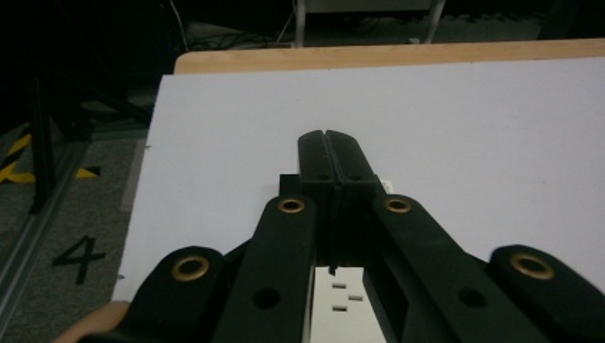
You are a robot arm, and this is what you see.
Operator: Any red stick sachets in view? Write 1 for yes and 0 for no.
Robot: 0
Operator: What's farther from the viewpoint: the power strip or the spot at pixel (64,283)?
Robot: Of the power strip and the spot at pixel (64,283), the camera is farther from the spot at pixel (64,283).
